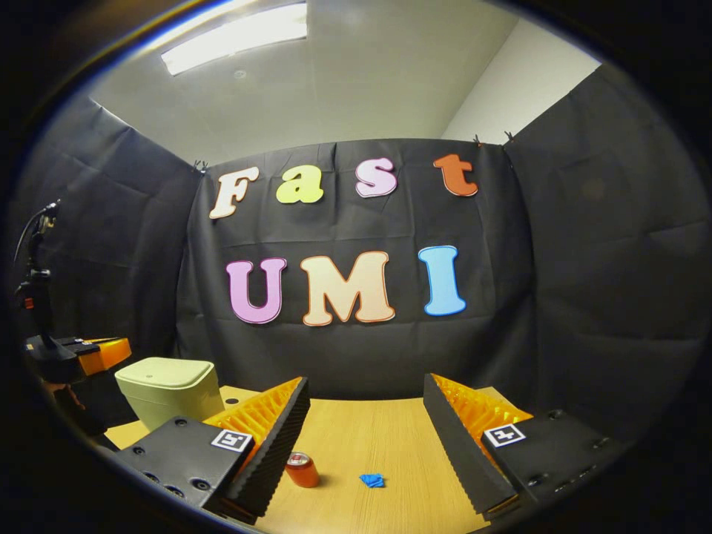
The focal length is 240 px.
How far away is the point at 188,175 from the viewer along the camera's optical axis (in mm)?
1105

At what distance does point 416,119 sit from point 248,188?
75.55 inches

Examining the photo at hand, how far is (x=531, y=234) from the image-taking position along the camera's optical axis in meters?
0.888

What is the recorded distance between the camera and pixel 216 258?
101.4cm

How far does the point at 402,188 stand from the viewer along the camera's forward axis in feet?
3.418

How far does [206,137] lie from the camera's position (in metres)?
1.704

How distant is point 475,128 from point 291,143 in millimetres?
1682

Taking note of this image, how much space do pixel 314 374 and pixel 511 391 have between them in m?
0.818

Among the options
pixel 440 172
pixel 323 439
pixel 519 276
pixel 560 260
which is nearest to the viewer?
pixel 323 439

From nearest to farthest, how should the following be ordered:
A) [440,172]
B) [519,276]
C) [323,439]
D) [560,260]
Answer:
[323,439] < [560,260] < [519,276] < [440,172]

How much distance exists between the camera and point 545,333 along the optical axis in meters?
0.724

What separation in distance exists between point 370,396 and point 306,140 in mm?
2406

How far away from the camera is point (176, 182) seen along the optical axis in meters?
1.008

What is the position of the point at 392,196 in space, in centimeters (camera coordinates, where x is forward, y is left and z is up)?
(103.1, -16.0, 35.4)

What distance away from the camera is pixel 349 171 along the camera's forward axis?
110.0 cm

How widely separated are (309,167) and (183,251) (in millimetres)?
834

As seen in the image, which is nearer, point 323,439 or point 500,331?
point 323,439

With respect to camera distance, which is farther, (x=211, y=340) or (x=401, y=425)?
(x=211, y=340)

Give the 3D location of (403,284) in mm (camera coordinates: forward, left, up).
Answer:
(902, -178, -71)

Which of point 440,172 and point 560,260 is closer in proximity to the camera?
point 560,260

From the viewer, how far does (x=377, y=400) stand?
0.786 m

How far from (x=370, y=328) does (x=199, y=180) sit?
55.87 inches

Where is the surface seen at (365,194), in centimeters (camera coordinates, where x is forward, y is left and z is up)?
(104.8, -4.1, 36.9)
